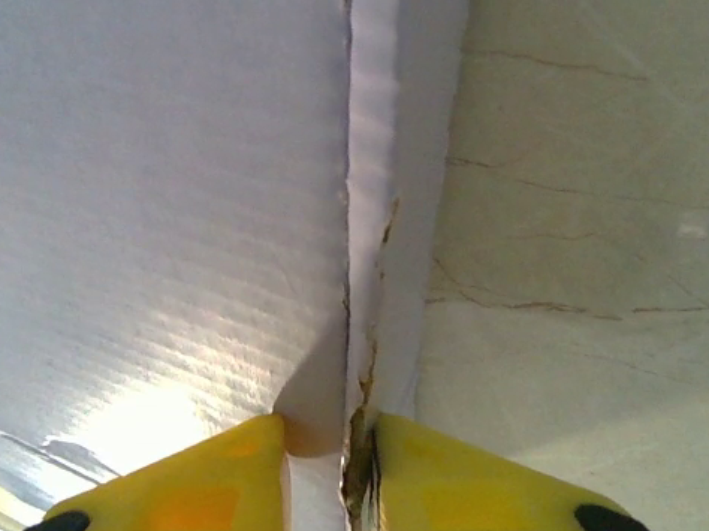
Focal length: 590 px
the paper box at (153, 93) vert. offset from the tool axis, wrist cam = 4.7 cm up.
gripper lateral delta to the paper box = 3.3 cm to the left.
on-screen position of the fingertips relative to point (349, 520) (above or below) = Above.
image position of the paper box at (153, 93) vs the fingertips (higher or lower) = Higher.
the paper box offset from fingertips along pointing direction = 4.0 cm.
